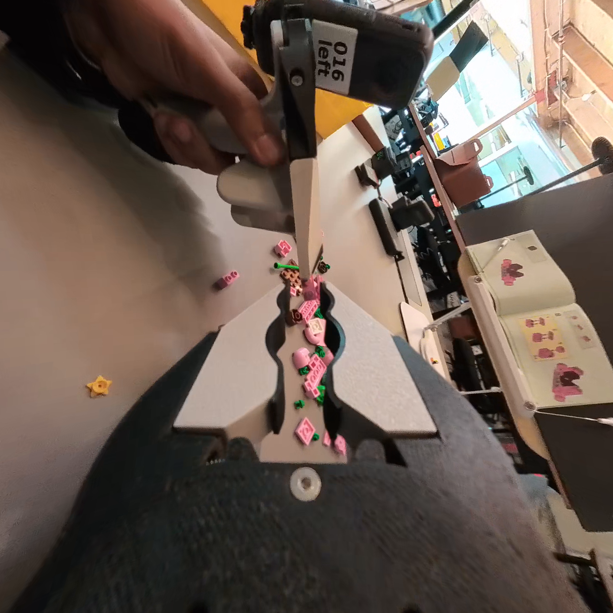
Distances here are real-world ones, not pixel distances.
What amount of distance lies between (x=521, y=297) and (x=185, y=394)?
1.573 feet

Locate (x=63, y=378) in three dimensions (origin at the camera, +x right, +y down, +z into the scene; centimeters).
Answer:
(-11.7, 3.5, 12.4)

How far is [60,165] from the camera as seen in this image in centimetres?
15.3

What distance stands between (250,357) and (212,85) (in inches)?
5.81

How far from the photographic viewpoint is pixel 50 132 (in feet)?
0.51

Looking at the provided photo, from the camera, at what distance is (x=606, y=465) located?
0.31 metres

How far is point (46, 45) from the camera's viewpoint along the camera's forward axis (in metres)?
0.15

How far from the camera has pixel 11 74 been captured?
150 mm

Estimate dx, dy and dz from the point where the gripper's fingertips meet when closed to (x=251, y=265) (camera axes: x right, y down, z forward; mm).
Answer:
(-52, -25, 92)

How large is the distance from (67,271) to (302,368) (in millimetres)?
180

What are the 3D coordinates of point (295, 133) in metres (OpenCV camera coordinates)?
(-0.006, -0.091, 0.136)

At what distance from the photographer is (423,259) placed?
1983 millimetres

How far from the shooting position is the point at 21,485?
10.4 cm

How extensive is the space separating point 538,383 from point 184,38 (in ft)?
1.65

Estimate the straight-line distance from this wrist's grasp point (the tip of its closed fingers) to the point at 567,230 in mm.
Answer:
497

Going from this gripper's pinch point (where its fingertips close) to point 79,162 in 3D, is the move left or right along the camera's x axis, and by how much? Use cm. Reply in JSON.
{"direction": "left", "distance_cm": 14.3}

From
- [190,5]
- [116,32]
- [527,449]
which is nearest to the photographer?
[116,32]

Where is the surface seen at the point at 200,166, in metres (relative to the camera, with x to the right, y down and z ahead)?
(-0.071, -0.093, 0.171)

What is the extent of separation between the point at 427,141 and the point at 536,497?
472.1 cm

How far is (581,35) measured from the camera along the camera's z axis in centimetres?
442.9

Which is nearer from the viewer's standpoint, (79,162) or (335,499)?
(335,499)

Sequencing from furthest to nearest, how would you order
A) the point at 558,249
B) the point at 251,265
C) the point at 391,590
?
the point at 558,249 → the point at 251,265 → the point at 391,590

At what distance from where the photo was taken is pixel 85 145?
16.8cm

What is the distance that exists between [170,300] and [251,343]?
4.49 inches

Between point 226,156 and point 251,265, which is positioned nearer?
point 226,156

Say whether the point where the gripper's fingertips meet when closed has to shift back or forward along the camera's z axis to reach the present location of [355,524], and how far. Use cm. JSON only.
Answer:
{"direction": "back", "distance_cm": 10.8}

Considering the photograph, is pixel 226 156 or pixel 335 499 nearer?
pixel 335 499
